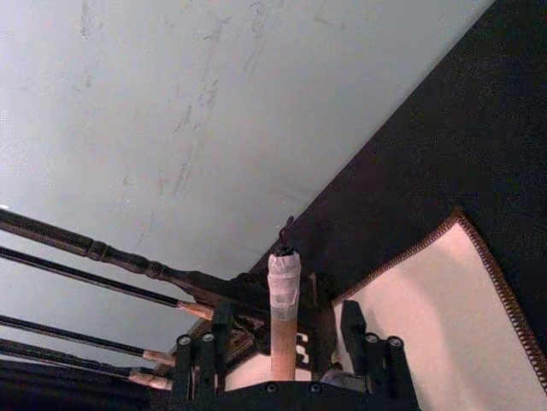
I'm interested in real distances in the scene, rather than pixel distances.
How much distance lies between point (207, 258) and point (108, 78), point to point? Roughly is fine. 12 inches.
For this image, determine the depth of point (66, 186). Roughly is fine. 17 inches.
Tell me which of point (396, 147) and point (438, 172) is more distant from the lens. Point (396, 147).
Compute the depth of point (526, 282) in camera coordinates. Roughly is fine. 7 inches.
depth of point (207, 258)
Roughly is fine. 21 inches.
Which is nearer in depth, point (138, 150) or point (108, 78)? Point (108, 78).
Can you estimate how far point (138, 150) is from point (66, 186)? Roughly is fine. 5 inches.
